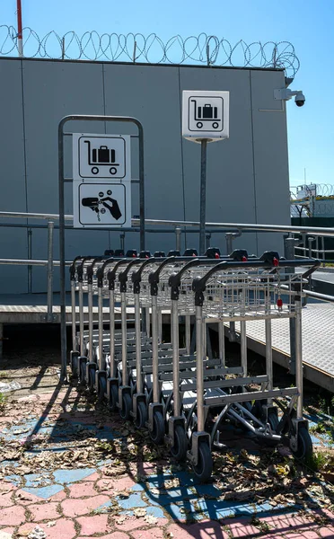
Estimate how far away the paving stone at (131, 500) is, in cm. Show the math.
Edge pixels: (118, 504), (145, 501)
Physical size ≈ 13.5 cm
Apparent size = √((145 − 118)² + (504 − 501)²) = 27 px
Focal length ≈ 630 px
Depth = focal length × physical size / apparent size = 630 × 13.5 / 27 = 315.0 cm
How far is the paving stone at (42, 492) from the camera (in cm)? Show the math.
Edge pixels: (22, 489), (61, 485)
Physical size ≈ 20.9 cm
Apparent size = √((61 − 22)² + (489 − 485)²) = 39 px
Depth = focal length × physical size / apparent size = 630 × 20.9 / 39 = 337.6 cm
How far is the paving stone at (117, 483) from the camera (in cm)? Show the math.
Edge pixels: (94, 485), (135, 483)
Physical size ≈ 21.6 cm
Apparent size = √((135 − 94)² + (485 − 483)²) = 41 px
Depth = focal length × physical size / apparent size = 630 × 21.6 / 41 = 331.9 cm
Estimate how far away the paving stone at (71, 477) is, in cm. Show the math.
Edge pixels: (53, 475), (94, 472)
Physical size ≈ 23.3 cm
Apparent size = √((94 − 53)² + (475 − 472)²) = 41 px
Depth = focal length × physical size / apparent size = 630 × 23.3 / 41 = 358.0 cm
